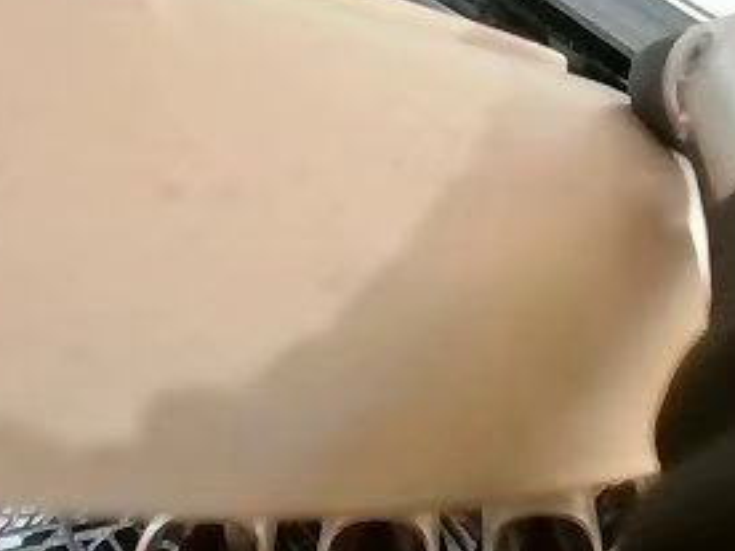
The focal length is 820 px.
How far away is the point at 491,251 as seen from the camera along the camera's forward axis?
0.092 meters

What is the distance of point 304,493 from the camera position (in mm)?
95

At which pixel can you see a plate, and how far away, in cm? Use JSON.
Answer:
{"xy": [129, 203], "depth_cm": 8.5}

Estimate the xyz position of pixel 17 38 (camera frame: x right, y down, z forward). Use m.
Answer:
(-0.033, -0.023, 0.080)

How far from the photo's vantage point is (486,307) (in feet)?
0.305

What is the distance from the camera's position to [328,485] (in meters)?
0.095

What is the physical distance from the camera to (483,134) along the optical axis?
9.0cm

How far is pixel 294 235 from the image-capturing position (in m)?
0.088

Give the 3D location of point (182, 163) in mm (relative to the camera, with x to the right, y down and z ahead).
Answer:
(-18, -12, 85)

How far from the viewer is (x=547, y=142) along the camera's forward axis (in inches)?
3.58

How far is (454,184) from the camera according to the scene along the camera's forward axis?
0.294 ft
